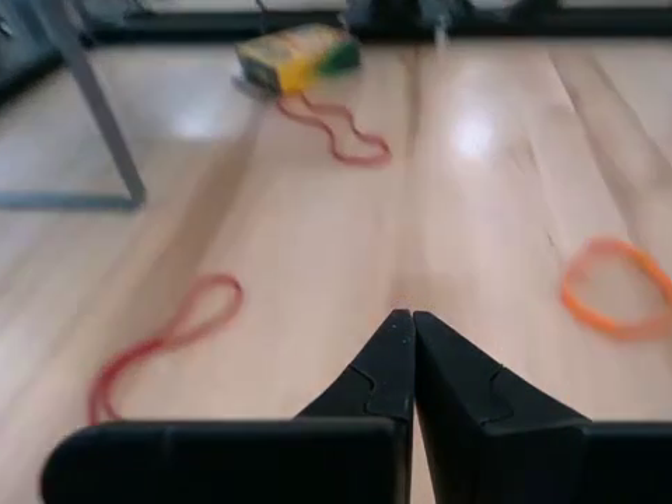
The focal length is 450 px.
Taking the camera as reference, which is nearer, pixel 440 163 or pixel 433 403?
pixel 433 403

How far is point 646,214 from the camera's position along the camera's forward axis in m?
0.263

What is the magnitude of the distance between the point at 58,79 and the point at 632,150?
21.64 inches

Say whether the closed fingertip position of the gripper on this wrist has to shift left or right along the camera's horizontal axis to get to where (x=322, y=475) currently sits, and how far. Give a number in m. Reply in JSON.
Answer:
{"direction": "left", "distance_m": 0.020}

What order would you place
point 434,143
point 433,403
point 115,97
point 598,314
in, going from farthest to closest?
point 115,97, point 434,143, point 598,314, point 433,403

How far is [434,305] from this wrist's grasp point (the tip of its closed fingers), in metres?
0.125

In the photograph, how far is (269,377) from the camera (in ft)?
0.688

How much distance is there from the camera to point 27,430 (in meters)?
0.206

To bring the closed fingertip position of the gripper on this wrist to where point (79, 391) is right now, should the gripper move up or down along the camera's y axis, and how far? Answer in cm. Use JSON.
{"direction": "down", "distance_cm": 4.4}

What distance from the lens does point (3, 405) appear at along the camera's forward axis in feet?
0.712

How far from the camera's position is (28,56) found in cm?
49.7

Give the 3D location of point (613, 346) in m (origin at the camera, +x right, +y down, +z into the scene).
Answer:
(0.130, 0.044, 0.201)

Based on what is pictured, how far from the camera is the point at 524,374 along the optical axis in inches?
7.74

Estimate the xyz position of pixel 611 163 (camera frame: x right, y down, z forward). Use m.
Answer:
(0.194, -0.063, 0.305)

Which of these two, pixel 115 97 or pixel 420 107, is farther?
pixel 115 97

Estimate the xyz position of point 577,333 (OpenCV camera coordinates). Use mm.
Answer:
(116, 39, 208)

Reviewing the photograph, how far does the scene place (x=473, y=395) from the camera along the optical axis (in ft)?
0.210

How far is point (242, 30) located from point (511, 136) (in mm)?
351

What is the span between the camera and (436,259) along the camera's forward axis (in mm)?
252

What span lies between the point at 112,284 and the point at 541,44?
1.557ft

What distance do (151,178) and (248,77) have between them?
17.0 cm

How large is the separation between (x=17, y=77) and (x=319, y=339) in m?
0.449

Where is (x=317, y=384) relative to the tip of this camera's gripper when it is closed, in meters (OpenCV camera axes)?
(-0.027, 0.040, 0.097)

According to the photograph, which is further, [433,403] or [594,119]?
[594,119]

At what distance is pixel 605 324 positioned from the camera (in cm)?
21.0

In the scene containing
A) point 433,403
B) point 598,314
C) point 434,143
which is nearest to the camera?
point 433,403

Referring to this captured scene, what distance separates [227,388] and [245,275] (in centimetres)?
6.9
